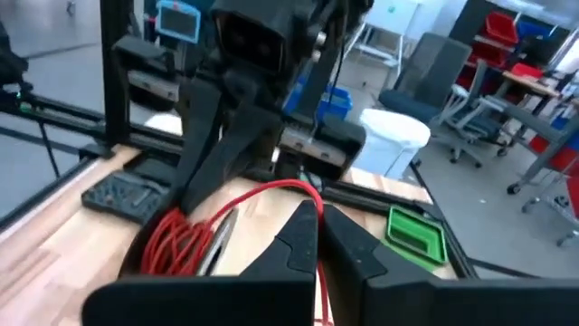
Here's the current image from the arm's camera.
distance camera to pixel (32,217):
41.2 cm.
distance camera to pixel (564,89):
261.0 cm.
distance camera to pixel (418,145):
169.5 cm.
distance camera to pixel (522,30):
396.1 cm.
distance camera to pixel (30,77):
217.8 cm.
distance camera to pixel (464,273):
54.9 cm.
